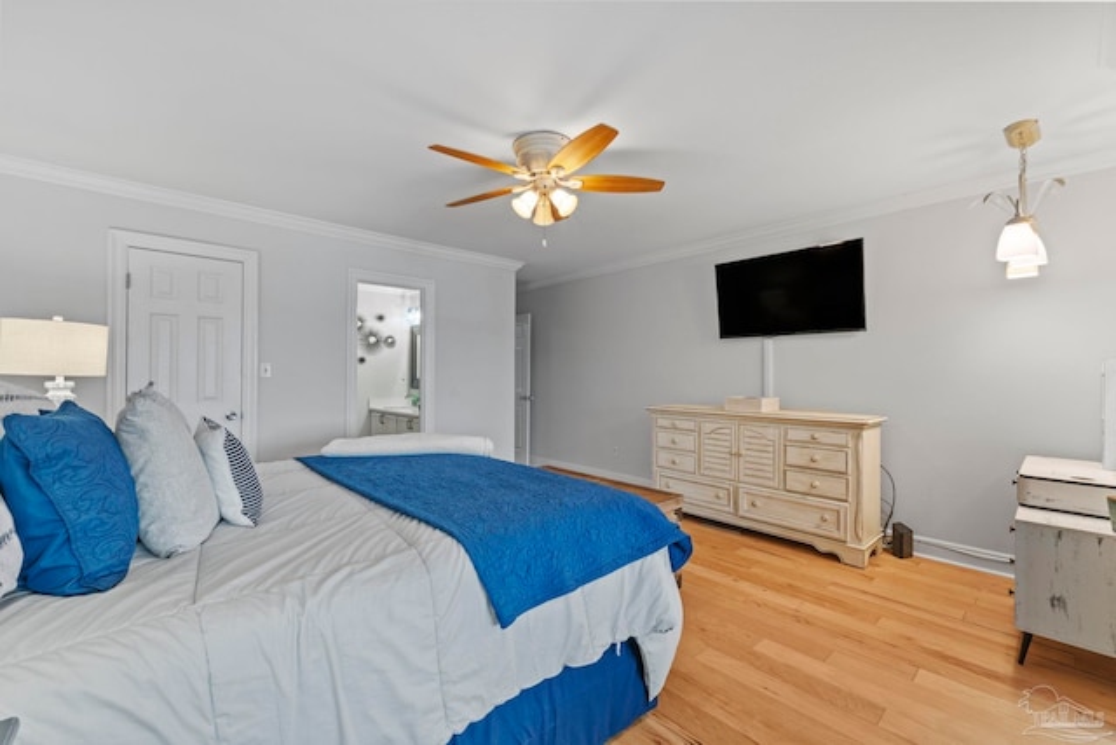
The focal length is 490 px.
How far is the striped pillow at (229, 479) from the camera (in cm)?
156.5
